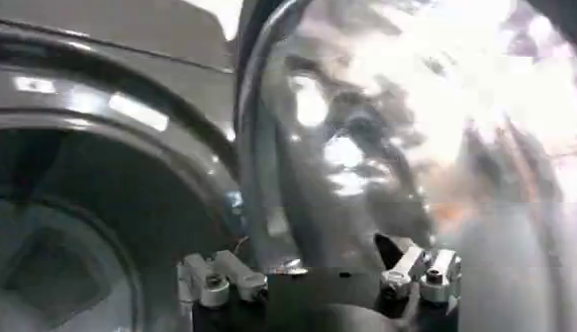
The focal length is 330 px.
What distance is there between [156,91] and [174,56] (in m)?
0.10

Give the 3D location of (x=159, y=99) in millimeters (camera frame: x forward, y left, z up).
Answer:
(487, 186, 95)

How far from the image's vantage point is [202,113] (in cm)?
53.6

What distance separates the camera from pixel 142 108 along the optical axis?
18.67 inches

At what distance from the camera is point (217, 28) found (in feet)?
2.21

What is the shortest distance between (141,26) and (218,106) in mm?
168

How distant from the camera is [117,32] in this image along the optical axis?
49.0cm

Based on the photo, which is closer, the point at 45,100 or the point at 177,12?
the point at 45,100

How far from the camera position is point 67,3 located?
1.475ft

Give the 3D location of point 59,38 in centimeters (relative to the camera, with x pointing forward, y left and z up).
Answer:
(42.2, 28.4, 15.7)

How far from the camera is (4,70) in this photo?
370 millimetres

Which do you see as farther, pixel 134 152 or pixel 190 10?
pixel 190 10

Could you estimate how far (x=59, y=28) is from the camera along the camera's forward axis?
0.43 meters

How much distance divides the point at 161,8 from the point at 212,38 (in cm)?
10.4

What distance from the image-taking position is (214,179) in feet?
1.68

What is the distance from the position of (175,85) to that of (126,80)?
82 millimetres

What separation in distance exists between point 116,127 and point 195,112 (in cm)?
11.9

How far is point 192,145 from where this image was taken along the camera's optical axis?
51.2 centimetres

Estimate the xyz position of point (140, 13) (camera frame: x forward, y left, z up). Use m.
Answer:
(0.537, 0.234, 0.242)

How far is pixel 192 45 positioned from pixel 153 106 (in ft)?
0.57
